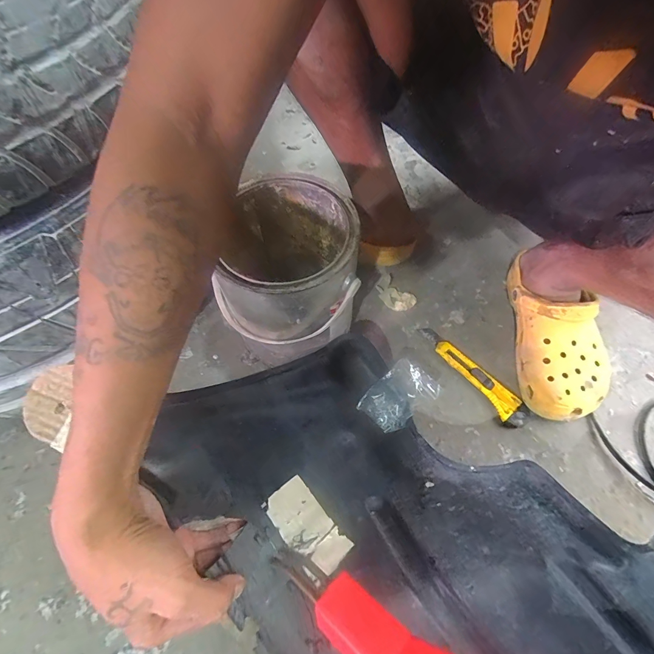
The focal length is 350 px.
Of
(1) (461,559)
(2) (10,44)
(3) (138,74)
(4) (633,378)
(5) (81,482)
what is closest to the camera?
(3) (138,74)

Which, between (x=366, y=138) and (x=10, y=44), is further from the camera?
(x=366, y=138)

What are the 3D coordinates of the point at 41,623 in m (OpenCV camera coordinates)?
(-0.292, 0.303, 0.356)

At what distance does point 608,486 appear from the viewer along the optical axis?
41.0 centimetres

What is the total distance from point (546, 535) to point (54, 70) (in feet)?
1.760

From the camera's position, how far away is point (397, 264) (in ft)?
1.886

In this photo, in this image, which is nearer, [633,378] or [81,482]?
[81,482]

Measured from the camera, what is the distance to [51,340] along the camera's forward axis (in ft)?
1.166

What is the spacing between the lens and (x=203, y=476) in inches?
11.59

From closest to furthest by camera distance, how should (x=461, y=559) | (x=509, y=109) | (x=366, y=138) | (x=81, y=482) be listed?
(x=81, y=482) → (x=461, y=559) → (x=509, y=109) → (x=366, y=138)

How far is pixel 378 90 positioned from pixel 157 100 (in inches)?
11.10

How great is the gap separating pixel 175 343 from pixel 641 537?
20.49 inches

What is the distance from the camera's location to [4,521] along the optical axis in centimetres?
40.1

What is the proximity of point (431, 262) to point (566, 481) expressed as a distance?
35.7cm

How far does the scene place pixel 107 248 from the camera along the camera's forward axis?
0.185 meters

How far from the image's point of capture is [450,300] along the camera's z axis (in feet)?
1.812

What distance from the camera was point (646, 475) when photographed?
414 mm

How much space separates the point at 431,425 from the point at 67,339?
17.12 inches

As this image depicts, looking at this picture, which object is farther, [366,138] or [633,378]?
[633,378]

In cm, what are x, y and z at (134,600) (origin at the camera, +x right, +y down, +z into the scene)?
(-11.0, 15.7, 19.9)

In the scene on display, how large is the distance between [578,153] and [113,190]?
1.208ft

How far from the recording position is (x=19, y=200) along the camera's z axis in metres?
0.279

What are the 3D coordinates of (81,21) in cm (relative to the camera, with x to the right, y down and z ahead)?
(-18.0, -22.4, 25.5)
